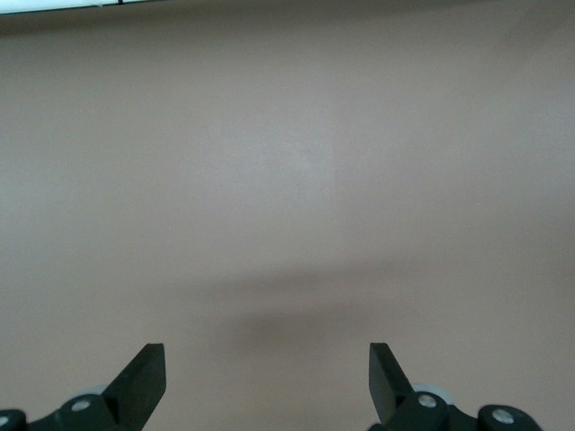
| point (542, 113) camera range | 52.6cm |
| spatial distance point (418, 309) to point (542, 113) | 35.5cm |
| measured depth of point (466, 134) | 53.0cm |
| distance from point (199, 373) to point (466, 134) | 56.5cm |
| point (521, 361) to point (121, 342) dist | 64.0cm |
